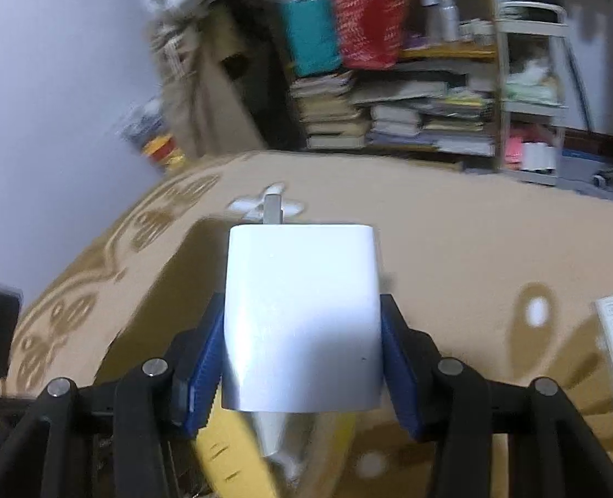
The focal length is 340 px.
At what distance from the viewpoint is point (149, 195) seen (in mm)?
584

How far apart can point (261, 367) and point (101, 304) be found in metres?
0.390

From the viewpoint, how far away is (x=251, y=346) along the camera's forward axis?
0.318 feet

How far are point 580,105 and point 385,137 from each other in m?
0.774

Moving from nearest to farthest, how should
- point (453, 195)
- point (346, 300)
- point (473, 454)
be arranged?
point (473, 454) → point (346, 300) → point (453, 195)

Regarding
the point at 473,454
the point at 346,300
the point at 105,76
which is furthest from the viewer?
the point at 105,76

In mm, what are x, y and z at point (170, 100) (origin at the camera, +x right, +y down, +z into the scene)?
(-484, -517, 1049)

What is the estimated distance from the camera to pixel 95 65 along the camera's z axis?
0.941 metres

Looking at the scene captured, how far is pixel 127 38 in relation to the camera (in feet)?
3.259

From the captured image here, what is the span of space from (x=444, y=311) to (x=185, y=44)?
42.55 inches

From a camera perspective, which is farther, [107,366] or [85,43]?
[85,43]

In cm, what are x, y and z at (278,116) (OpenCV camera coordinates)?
(-10.7, -51.0, 123.2)

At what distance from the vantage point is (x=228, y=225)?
0.257 m

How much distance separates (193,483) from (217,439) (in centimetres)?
5.6

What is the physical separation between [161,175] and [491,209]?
129.2 centimetres

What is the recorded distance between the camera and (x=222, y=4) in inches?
35.14

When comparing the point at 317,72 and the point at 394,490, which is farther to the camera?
the point at 317,72

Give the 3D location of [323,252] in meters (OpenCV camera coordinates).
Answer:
(0.005, 0.001, 0.106)

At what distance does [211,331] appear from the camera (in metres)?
0.094

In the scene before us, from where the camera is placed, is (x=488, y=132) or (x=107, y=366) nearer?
(x=107, y=366)

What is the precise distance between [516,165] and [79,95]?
4.977 ft

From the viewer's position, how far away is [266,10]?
0.889 metres

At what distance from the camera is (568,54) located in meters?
0.741
